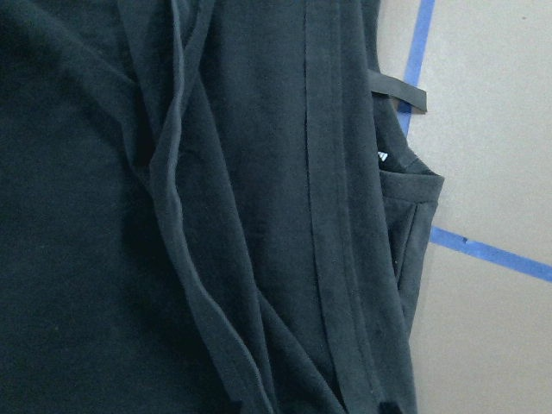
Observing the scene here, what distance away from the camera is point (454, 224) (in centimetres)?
24.1

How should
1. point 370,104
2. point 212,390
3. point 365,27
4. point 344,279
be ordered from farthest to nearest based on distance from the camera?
1. point 365,27
2. point 370,104
3. point 344,279
4. point 212,390

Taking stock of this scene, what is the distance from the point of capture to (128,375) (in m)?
0.188

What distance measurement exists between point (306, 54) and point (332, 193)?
0.087m

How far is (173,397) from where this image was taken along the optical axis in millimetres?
187

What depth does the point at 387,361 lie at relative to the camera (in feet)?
0.670

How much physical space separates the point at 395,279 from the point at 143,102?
167mm

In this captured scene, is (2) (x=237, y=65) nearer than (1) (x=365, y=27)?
Yes

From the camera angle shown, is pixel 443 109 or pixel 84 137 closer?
pixel 84 137

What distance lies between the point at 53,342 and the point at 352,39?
232 millimetres

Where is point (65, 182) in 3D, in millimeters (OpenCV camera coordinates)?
(-111, -12, 208)

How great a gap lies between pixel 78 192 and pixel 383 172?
0.167 m

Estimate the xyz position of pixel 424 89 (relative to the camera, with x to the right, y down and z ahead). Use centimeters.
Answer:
(9.8, -7.7, 26.5)

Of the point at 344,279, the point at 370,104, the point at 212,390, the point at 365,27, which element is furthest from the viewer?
the point at 365,27

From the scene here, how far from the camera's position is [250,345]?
18.8 cm

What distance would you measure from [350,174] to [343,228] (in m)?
0.030

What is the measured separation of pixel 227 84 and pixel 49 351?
6.40 inches

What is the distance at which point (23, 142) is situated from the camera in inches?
8.29

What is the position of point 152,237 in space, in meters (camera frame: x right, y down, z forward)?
(-0.064, 0.016, 0.205)

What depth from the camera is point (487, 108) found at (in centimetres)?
26.9

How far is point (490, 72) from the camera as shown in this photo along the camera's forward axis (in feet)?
0.912

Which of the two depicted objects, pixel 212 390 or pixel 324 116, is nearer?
pixel 212 390

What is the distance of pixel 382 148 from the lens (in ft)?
0.787
